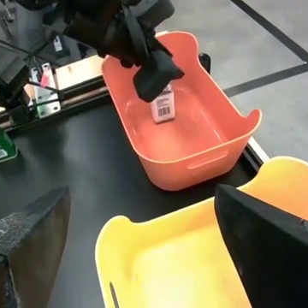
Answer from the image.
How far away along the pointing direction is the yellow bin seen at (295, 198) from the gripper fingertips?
21.6 cm.
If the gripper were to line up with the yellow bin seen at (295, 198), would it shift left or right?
Right.
